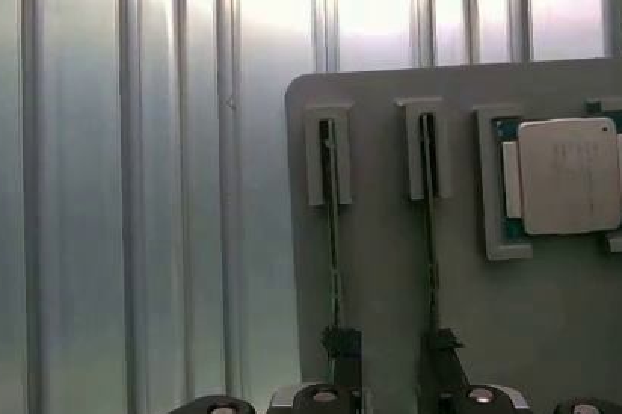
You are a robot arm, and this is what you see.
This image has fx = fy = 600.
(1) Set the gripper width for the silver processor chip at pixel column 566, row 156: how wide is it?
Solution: about 0.037 m
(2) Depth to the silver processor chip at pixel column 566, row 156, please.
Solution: about 0.222 m
